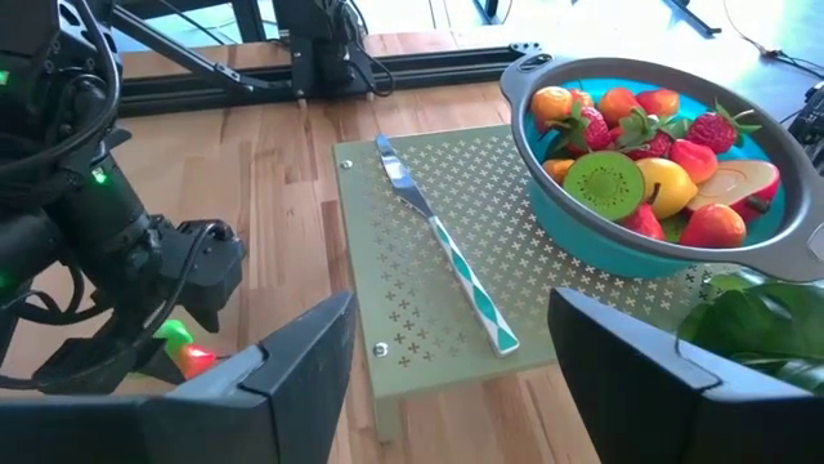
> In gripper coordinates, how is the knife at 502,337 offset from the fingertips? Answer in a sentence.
It needs 4.2cm to the right, 10.0cm down and 13.0cm forward.
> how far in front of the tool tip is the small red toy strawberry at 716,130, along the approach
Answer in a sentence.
That'd be 21.2cm.
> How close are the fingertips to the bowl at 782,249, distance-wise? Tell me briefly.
roughly 22.6cm
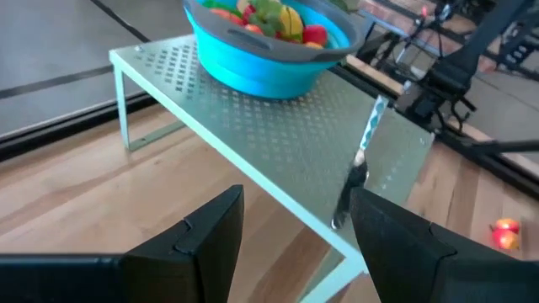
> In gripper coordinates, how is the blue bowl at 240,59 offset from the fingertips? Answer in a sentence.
It needs 3.7cm to the left, 5.2cm up and 15.3cm forward.
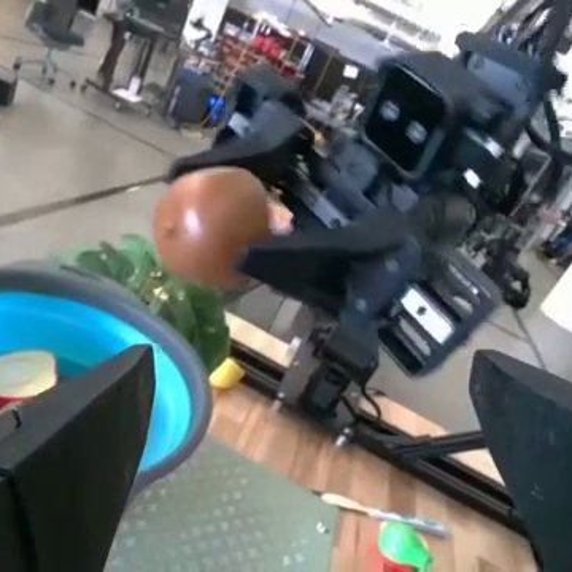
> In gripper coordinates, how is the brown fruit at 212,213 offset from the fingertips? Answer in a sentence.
It needs 3.1cm to the left, 1.5cm up and 9.9cm forward.
